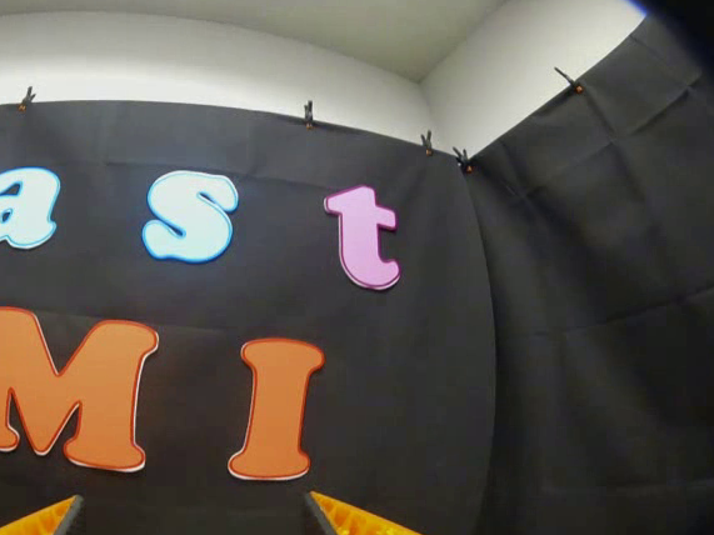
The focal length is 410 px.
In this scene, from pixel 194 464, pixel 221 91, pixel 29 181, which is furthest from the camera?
pixel 221 91

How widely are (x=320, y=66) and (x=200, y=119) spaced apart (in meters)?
1.466

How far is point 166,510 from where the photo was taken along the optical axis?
20.19 inches

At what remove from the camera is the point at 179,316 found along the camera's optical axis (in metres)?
0.658

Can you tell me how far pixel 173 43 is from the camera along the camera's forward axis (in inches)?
66.30

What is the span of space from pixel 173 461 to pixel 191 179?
64.3 centimetres

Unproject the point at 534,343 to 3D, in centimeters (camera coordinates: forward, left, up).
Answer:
(86.3, -41.8, -16.6)

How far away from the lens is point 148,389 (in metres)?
0.587

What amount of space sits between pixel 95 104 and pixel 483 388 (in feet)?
4.016

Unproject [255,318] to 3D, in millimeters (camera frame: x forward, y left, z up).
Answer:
(714, 180, -104)

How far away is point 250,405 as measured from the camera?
25.46 inches

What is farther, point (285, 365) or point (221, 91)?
point (221, 91)

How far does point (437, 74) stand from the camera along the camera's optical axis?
227.2cm

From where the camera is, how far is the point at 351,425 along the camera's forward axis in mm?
704

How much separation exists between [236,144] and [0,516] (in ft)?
3.413

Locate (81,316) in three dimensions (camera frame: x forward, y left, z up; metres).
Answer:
(0.588, 0.470, -0.088)

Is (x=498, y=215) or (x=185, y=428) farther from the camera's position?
(x=498, y=215)

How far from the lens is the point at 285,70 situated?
1932 millimetres

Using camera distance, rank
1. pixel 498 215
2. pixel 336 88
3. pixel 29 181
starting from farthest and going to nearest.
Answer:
1. pixel 336 88
2. pixel 498 215
3. pixel 29 181

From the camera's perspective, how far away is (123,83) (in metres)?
1.454

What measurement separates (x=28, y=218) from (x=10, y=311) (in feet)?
0.782

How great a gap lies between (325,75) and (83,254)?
1.883m
